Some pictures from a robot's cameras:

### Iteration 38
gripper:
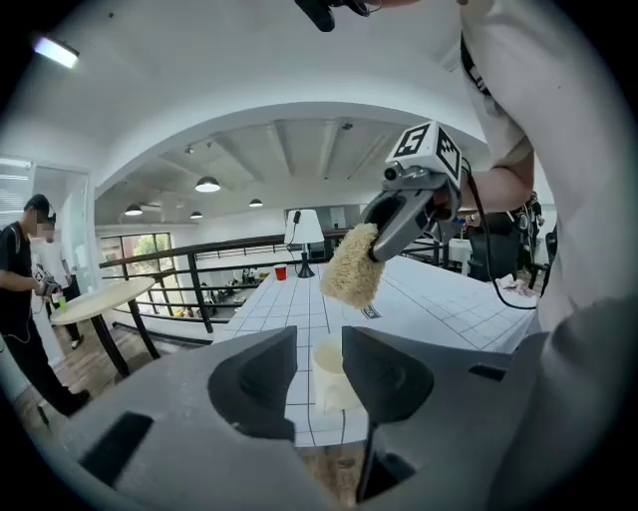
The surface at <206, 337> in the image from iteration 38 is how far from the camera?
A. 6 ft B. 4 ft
B.
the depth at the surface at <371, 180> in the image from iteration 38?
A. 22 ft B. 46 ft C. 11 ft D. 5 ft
A.

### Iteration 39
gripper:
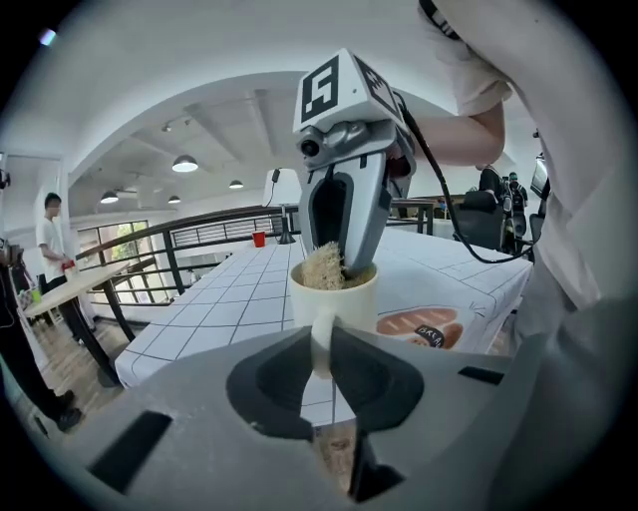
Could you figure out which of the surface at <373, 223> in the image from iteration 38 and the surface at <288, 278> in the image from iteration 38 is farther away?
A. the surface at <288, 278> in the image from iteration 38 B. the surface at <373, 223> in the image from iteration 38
A.

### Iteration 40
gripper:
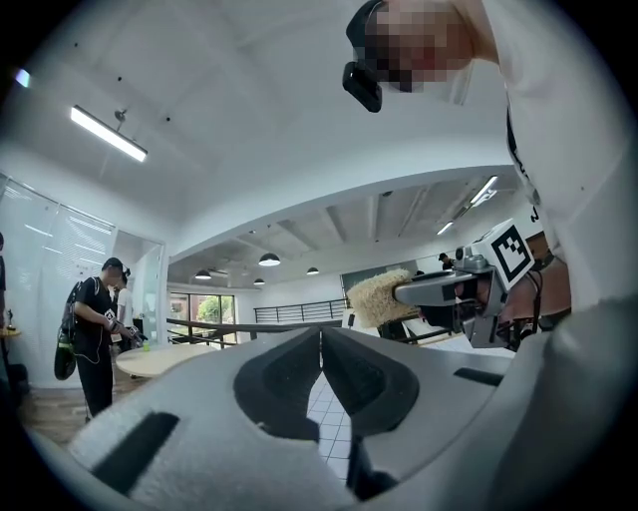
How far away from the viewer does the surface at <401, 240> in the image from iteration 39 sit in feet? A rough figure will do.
2 ft
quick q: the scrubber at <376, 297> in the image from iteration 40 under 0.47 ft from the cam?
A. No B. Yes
A.
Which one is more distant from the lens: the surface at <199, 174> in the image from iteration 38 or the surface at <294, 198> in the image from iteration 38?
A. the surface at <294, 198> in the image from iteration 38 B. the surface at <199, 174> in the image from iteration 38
A.
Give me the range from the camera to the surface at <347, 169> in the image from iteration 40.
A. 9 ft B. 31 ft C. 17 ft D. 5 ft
D.
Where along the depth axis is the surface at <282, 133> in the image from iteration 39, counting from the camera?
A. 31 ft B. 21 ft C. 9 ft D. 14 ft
D.
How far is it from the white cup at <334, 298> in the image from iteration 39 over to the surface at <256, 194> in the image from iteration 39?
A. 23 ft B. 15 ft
A.
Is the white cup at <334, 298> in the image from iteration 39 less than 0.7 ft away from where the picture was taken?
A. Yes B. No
A.
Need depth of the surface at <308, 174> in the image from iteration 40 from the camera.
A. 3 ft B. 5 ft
B.
